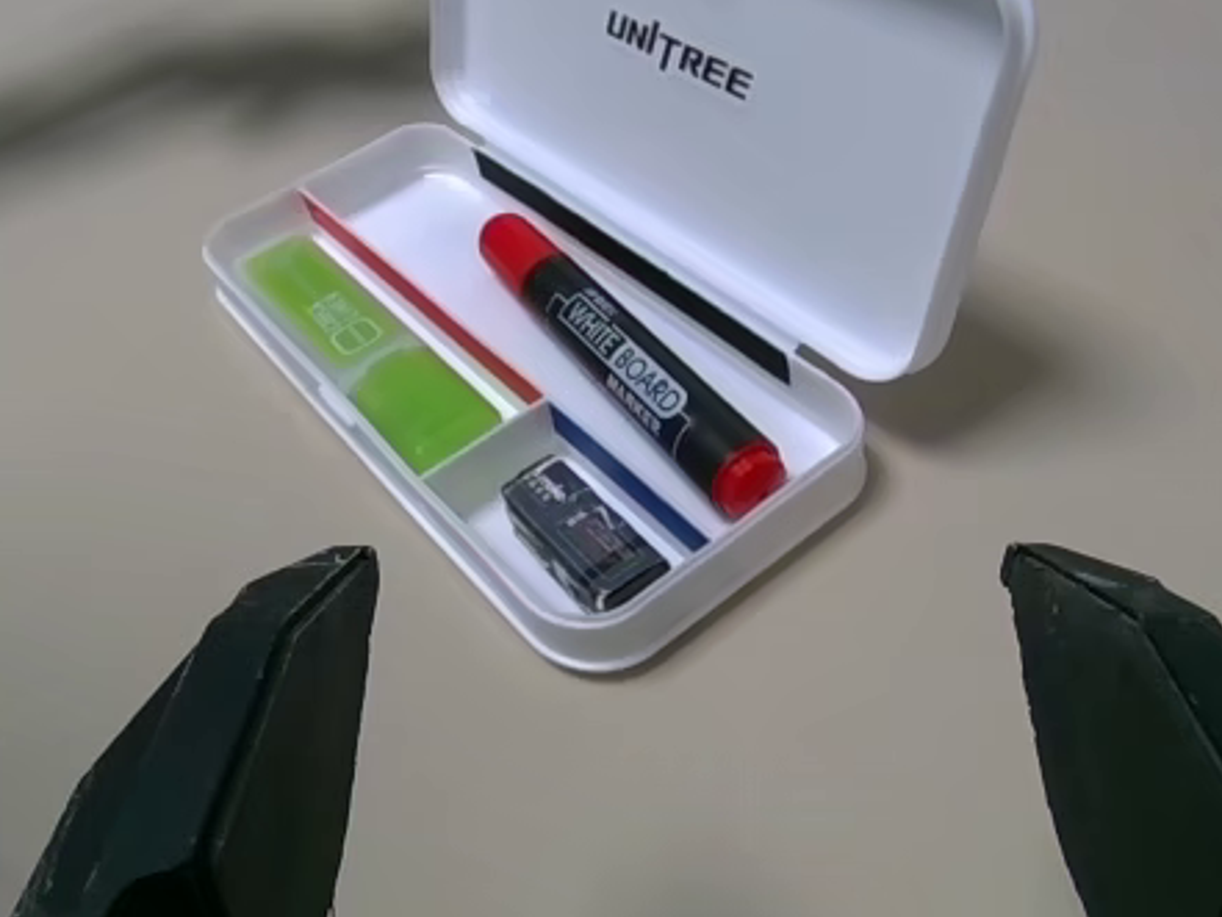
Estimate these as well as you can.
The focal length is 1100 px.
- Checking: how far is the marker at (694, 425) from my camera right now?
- 231 millimeters.
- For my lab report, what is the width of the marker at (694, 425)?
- 16 millimeters.
